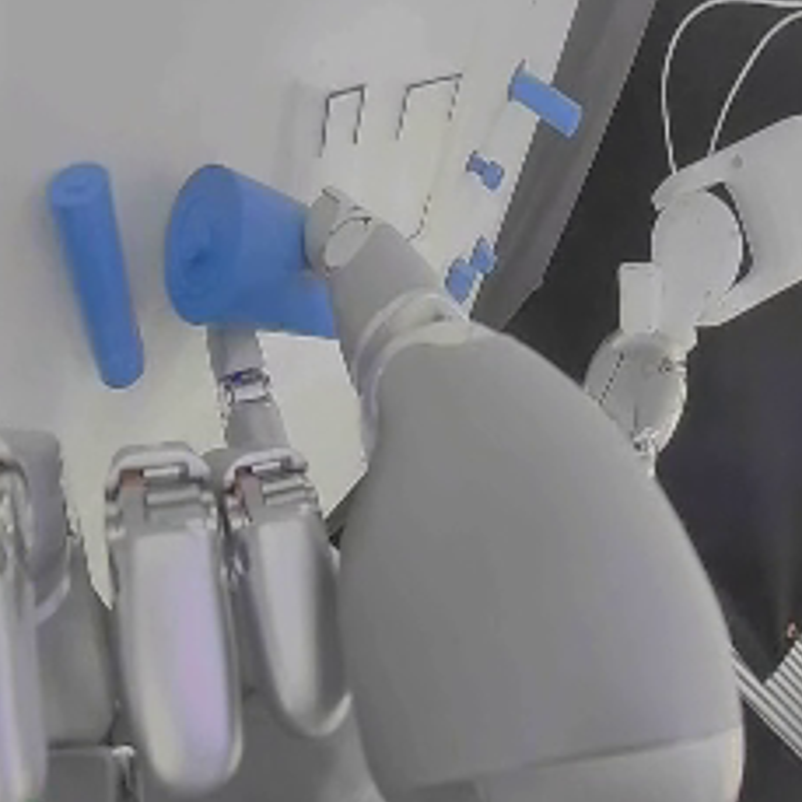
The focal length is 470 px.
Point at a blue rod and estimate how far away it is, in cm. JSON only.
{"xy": [96, 264], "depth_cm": 9.7}
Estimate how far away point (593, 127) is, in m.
0.568
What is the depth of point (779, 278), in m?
0.309
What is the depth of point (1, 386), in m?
0.102
